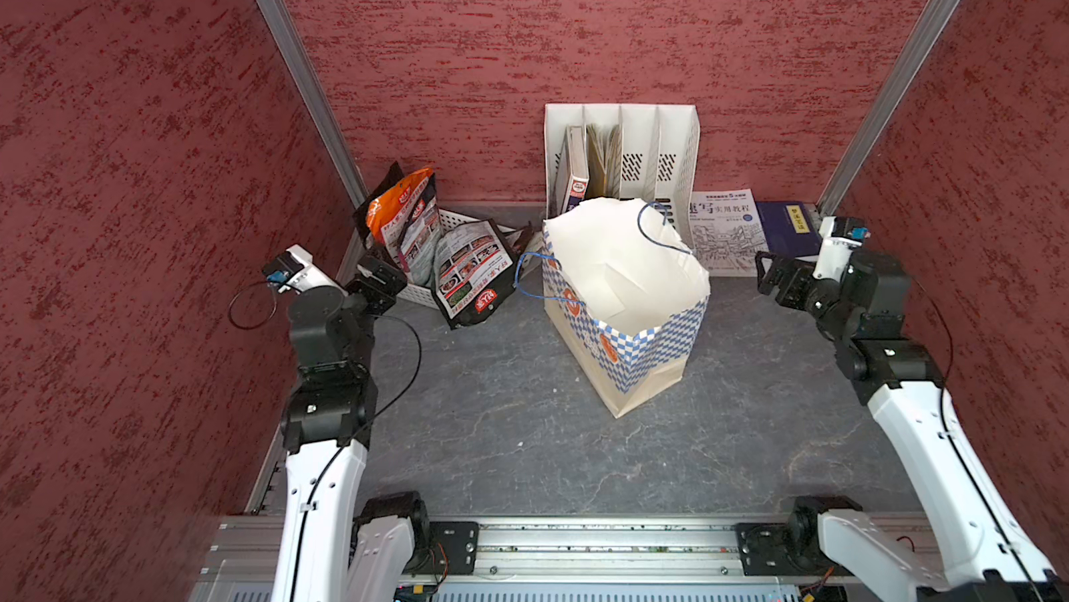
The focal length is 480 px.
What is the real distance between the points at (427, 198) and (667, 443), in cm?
65.0
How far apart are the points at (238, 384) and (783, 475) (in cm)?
94.1
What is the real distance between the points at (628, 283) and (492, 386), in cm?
34.1
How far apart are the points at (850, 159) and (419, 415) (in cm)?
108.9
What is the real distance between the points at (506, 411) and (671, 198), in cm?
66.7
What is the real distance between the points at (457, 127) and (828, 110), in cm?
81.8
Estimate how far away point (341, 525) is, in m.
0.45
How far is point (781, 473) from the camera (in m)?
0.84
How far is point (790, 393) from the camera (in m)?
0.93
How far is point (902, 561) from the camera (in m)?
0.52
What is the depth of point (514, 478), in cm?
82.0
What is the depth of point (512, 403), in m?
0.91
